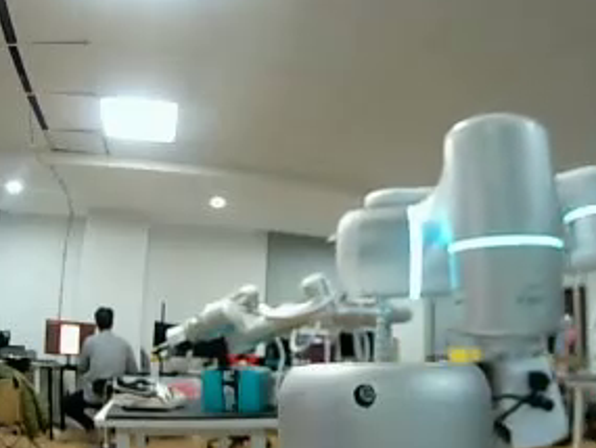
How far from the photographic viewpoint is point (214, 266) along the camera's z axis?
5090 millimetres

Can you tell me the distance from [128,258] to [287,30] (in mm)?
3397

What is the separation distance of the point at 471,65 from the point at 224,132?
1951 millimetres

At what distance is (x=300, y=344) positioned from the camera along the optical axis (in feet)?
16.39

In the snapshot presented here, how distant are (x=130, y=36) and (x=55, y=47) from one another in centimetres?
53.0

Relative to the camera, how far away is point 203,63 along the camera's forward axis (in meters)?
2.64

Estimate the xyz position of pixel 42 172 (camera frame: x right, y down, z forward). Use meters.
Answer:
(-2.523, -0.598, 3.829)

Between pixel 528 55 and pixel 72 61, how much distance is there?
2.75 meters

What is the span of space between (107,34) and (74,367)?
10.209 ft

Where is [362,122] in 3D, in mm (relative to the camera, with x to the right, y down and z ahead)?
(455, -761, 3224)

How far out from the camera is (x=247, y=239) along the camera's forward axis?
528.5 cm

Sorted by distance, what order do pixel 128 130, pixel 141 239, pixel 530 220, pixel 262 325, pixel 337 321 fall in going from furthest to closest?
pixel 141 239 > pixel 128 130 > pixel 337 321 > pixel 262 325 > pixel 530 220

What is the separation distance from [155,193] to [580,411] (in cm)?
439.7

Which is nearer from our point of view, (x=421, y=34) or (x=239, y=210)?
(x=421, y=34)

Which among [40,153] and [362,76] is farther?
[40,153]

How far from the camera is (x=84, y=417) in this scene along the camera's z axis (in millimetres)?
3545

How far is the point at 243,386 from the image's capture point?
153.9cm

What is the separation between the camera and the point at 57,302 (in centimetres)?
448.9

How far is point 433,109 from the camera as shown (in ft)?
9.62

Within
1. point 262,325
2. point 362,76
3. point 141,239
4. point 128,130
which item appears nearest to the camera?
point 262,325

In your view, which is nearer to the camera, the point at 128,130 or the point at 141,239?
the point at 128,130

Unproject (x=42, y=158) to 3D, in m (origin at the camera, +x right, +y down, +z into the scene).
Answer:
(-2.368, -0.692, 3.579)

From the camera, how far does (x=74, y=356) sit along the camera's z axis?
13.557 feet
